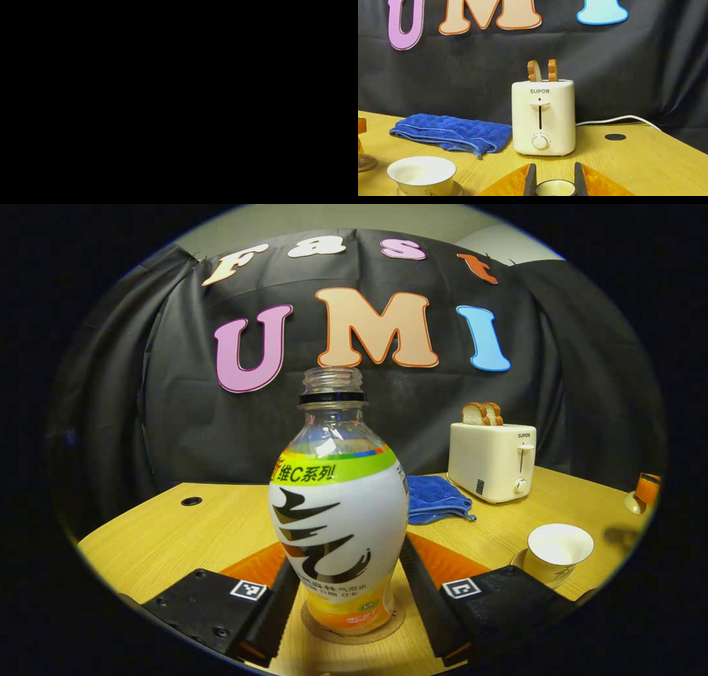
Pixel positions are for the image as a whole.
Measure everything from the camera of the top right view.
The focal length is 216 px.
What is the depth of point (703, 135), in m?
0.597
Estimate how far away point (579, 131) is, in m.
0.606
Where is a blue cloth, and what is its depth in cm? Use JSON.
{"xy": [451, 132], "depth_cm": 46.0}
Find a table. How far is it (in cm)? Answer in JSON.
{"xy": [700, 189], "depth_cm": 21.3}
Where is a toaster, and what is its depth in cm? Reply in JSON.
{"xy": [543, 117], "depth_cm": 40.2}
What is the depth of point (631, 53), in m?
0.650
